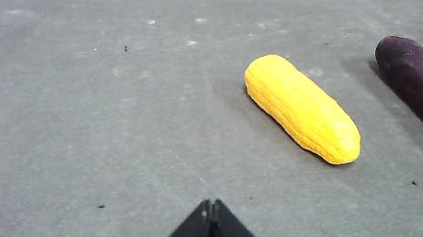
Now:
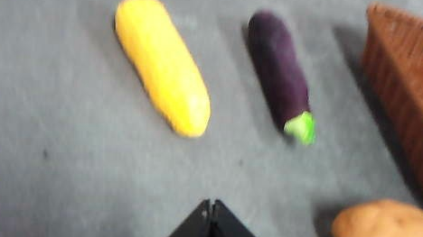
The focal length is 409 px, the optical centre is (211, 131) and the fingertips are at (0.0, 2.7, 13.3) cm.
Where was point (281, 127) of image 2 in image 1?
out of view
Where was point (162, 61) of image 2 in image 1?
[296, 99]
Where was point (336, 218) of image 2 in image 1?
out of view
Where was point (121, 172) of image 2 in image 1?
[284, 210]
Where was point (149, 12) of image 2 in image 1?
[273, 63]
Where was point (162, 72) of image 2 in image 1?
[298, 108]
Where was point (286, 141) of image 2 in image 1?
out of view
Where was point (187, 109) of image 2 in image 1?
[333, 133]
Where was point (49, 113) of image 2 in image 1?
[206, 170]
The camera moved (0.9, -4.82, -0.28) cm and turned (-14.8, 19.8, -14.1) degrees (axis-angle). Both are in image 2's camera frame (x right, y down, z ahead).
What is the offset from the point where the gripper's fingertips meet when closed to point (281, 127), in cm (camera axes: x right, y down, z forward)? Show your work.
Same point in image 1: out of view, so can't triangulate
Estimated depth ~ 37.5 cm
Right of the camera = (x - centre x) * depth / focal length = (281 - 211) * 37.5 / 409 = 6.4 cm
Down from the camera = (y - centre y) * depth / focal length = (127 - 131) * 37.5 / 409 = -0.4 cm
Offset = (right, down, depth) - fingertips = (6.4, -0.4, 37.5) - (0.0, 2.7, 13.3) = (6.4, -3.1, 24.2) cm
Is that point where the fingertips would close? no
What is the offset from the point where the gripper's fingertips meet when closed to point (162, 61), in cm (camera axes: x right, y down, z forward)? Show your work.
Same point in image 1: (296, 99)
Lens distortion: small
With the camera's turn undone = (296, 99) rotated by (14.8, -19.8, 14.1) degrees = (173, -5)
Shift in y = -5 - 61 = -66 px
Pixels from centre = -5 - 131 = -136 px
Depth = (focal length * move down - pixels from centre * move ahead) / shift = (409 * (-4.82) - (-136) * (-0.28)) / (-66) = (-1971.38 - 38.08) / (-66) = -2009.46 / (-66) = 30.4 cm
Right of the camera = (x - centre x) * depth / focal length = (162 - 211) * 30.4 / 409 = -3.6 cm
Down from the camera = (y - centre y) * depth / focal length = (61 - 131) * 30.4 / 409 = -5.2 cm
Offset = (right, down, depth) - fingertips = (-3.6, -5.2, 30.4) - (0.0, 2.7, 13.3) = (-3.6, -7.9, 17.1) cm
Is that point where the fingertips would close? no
